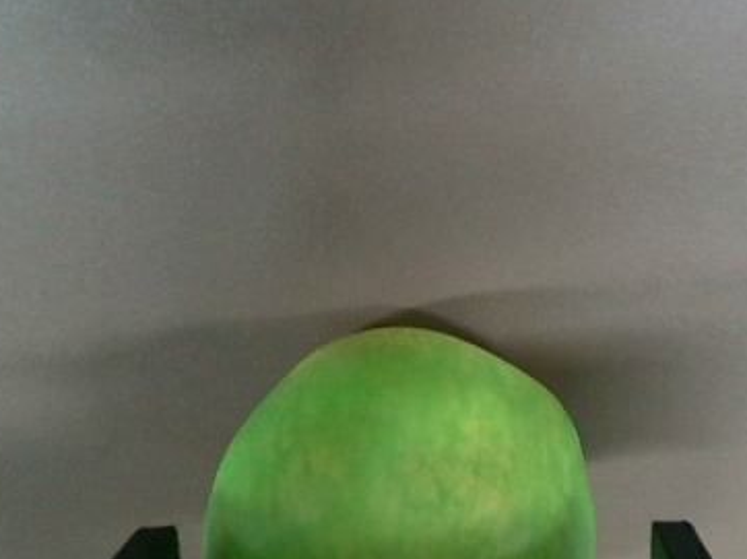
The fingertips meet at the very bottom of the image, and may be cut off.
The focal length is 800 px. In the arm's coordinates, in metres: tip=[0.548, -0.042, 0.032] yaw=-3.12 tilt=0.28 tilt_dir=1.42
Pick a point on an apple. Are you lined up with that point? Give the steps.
Apple: pixel (397, 543)
Spot straight below the gripper: (416, 539)
Offset right in the image: about 0.000 m
Offset up in the image: about 0.023 m
Image right, in the arm's axes = (cos(yaw), sin(yaw)) = (cos(-3.12), sin(-3.12)) = (-1.000, -0.022)
Image up, in the arm's axes = (-sin(yaw), cos(yaw)) = (0.022, -1.000)
Move = offset right * image right + offset up * image up = 0.000 * (-1.000, -0.022) + 0.023 * (0.022, -1.000) = (0.001, -0.023) m
Target = tip + move = (0.548, -0.042) + (0.001, -0.023) = (0.549, -0.065) m
Length of the move = sqrt(0.001^2 + (-0.023)^2) = 0.023 m
Lined up (within 0.02 m)? 0.023 >= 0.02, so no
